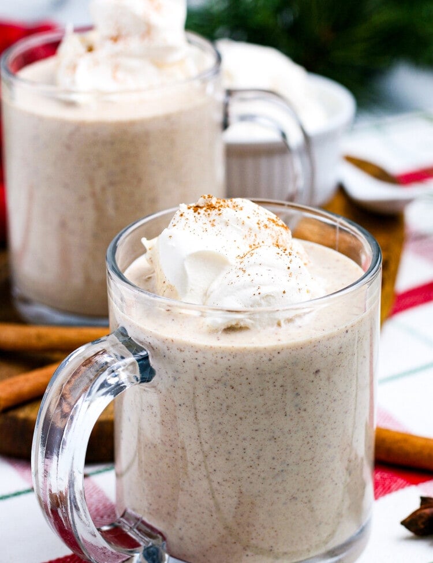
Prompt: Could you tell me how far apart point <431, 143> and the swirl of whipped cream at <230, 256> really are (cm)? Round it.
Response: roughly 31 cm

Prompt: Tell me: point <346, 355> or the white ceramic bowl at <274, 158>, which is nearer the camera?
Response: point <346, 355>

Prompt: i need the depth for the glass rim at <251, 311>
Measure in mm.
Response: roughly 343 mm

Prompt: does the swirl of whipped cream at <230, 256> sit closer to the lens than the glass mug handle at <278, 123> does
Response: yes

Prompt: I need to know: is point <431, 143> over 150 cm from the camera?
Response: no

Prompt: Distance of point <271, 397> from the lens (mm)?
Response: roughly 349 mm

